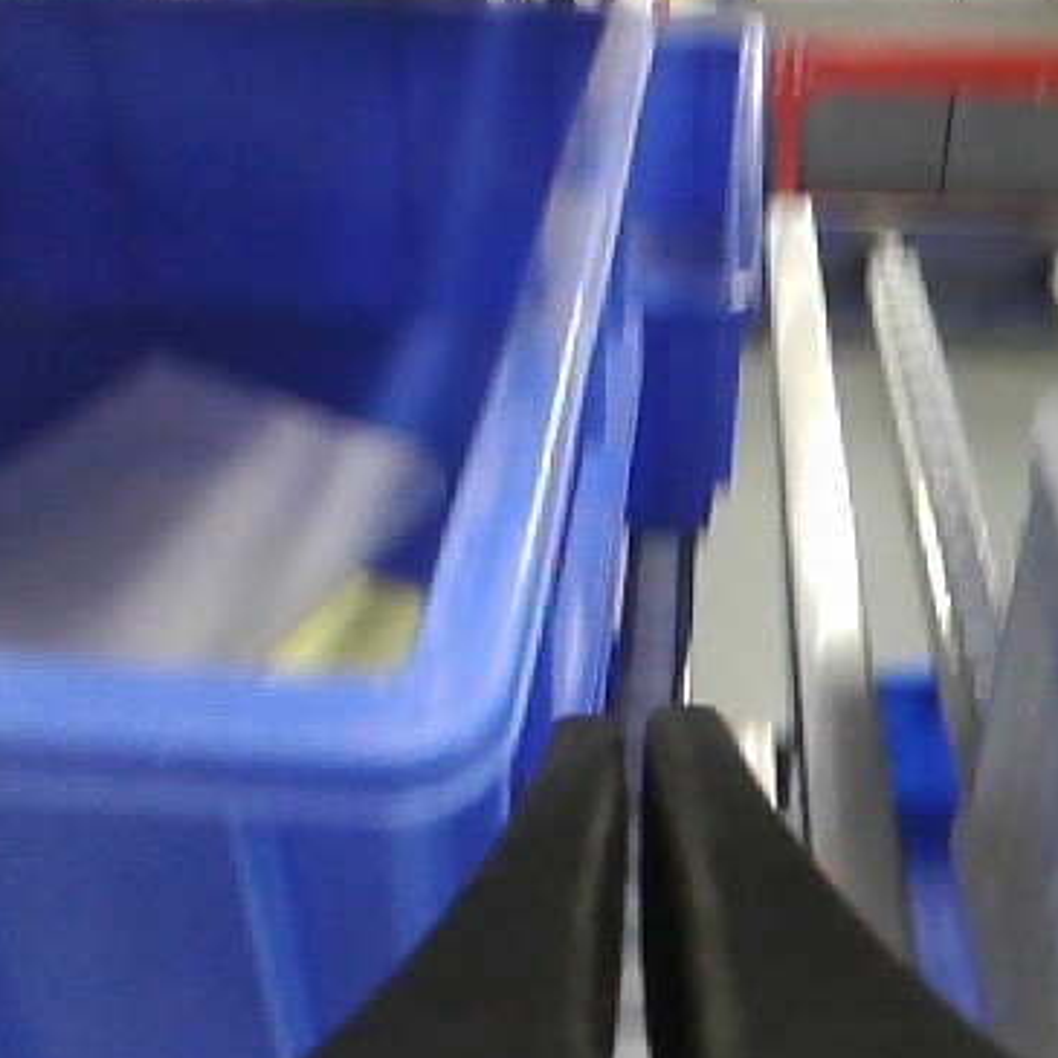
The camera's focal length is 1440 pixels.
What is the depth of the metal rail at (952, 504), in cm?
92.6
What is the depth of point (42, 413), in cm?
61.1
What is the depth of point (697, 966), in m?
0.088
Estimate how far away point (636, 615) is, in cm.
72.6
